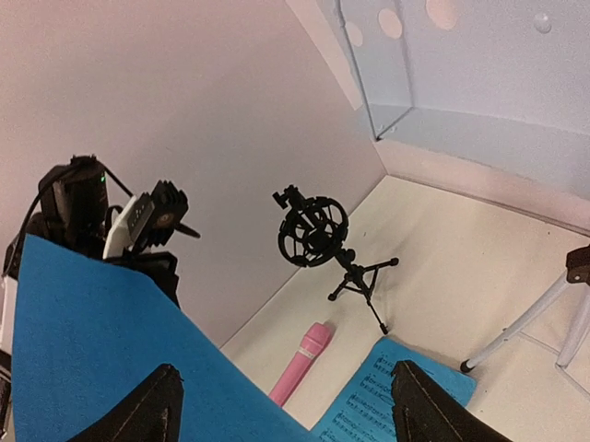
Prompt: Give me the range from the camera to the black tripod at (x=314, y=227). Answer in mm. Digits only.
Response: 400

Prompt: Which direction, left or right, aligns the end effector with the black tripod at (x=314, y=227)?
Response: right

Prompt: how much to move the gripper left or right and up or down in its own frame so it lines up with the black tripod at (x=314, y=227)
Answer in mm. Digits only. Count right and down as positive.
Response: 37, 97

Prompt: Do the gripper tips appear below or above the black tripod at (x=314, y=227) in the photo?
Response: below

